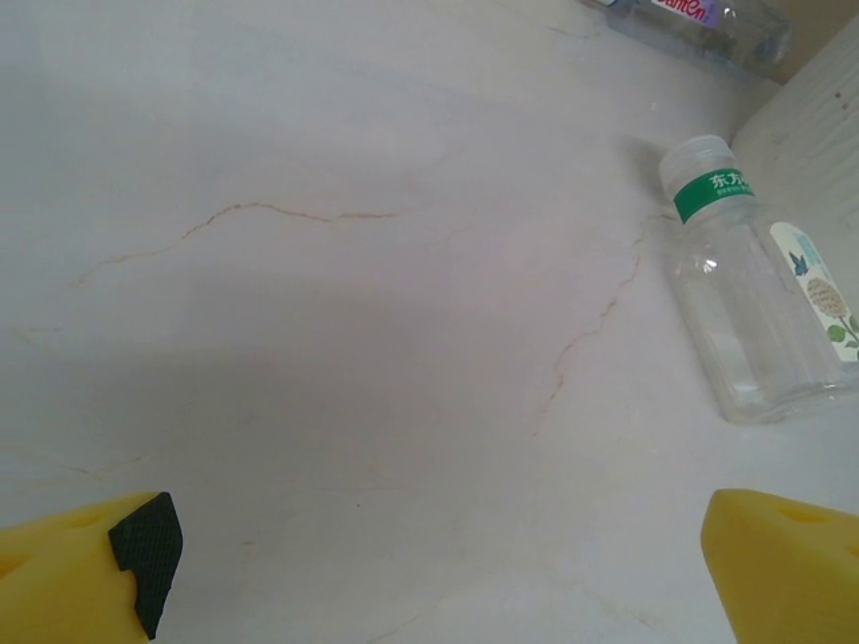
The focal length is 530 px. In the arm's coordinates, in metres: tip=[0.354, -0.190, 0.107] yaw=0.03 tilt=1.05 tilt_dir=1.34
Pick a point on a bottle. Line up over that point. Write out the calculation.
Bottle: at (773, 328)
Where the gripper would land: (319, 571)
Error right in the image: about 0.206 m
Error up in the image: about 0.114 m
Image right, in the arm's axes = (cos(yaw), sin(yaw)) = (cos(0.03), sin(0.03)) = (1.000, 0.030)
Image up, in the arm's axes = (-sin(yaw), cos(yaw)) = (-0.030, 1.000)
Move = error right * image right + error up * image up = 0.206 * (1.000, 0.030) + 0.114 * (-0.030, 1.000) = (0.203, 0.120) m
Target = tip + move = (0.354, -0.190) + (0.203, 0.120) = (0.557, -0.070) m
Length of the move = sqrt(0.203^2 + 0.120^2) = 0.236 m
Already lined up (within 0.02 m)? 0.236 >= 0.02, so no
